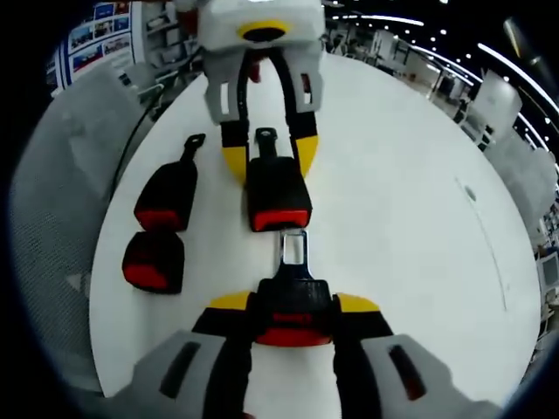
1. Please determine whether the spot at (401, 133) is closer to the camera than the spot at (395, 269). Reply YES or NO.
NO
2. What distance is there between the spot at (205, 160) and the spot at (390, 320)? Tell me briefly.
It's about 25.7 cm.
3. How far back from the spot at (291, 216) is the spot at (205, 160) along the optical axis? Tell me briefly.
Something like 6.1 cm.
